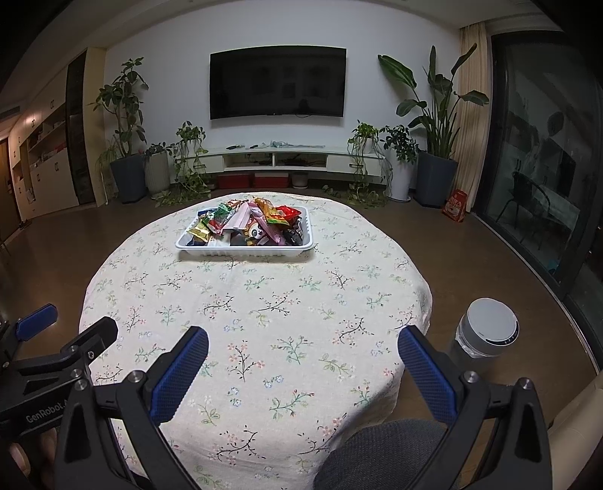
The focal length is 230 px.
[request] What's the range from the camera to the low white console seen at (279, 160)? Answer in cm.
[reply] 217.6 centimetres
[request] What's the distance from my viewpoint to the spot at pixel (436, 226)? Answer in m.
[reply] 1.806 metres
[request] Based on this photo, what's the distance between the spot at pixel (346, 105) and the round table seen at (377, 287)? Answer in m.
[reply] 2.245 metres
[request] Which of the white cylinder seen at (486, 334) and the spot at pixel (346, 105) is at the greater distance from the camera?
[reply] the spot at pixel (346, 105)
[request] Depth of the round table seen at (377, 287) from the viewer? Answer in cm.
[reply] 38.8 centimetres
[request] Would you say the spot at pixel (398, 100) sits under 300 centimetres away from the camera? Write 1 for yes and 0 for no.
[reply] 1
